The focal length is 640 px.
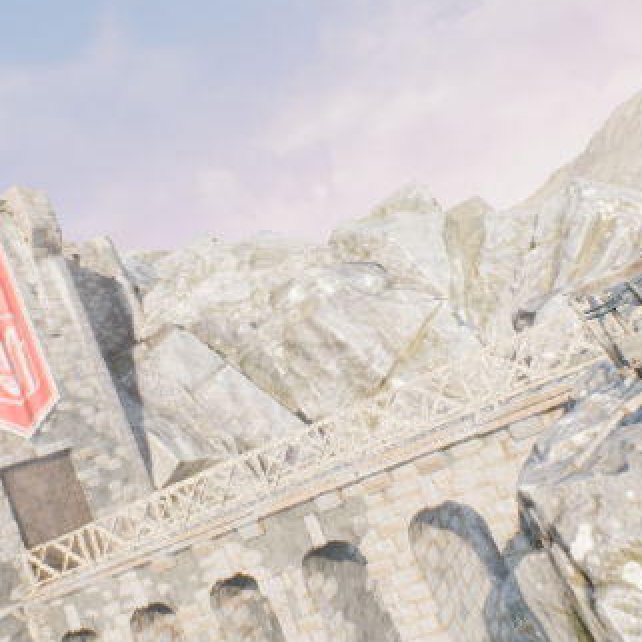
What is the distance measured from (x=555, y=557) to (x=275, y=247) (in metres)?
36.8

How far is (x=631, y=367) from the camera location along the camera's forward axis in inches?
266

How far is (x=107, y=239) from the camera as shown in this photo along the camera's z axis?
1348 inches

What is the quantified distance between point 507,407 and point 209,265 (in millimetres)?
26509

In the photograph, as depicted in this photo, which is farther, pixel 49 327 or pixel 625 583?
pixel 49 327

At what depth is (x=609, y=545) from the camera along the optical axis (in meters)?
4.50

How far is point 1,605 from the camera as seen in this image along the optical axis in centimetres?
1921

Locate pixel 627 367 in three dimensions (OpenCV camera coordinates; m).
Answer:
(3.28, 0.49, 6.78)

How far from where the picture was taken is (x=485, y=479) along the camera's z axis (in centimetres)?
1357

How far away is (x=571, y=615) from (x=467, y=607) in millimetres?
11604

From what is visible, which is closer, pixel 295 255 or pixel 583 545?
pixel 583 545

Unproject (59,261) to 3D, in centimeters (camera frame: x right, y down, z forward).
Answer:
(-1089, -251, 2694)

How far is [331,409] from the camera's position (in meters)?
32.0

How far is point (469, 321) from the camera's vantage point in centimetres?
3273

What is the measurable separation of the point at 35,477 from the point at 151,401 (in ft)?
26.5

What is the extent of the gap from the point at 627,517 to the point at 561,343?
25741mm

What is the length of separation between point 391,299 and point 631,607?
3001 cm

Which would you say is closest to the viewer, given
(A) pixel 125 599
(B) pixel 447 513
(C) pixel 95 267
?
(B) pixel 447 513

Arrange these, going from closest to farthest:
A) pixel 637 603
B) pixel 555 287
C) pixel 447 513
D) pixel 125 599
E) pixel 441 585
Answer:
pixel 637 603
pixel 441 585
pixel 447 513
pixel 125 599
pixel 555 287

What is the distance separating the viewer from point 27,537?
2097 cm

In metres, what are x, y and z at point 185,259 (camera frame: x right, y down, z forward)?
(-8.10, -3.73, 38.50)

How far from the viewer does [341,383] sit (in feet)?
106

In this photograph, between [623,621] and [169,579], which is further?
[169,579]
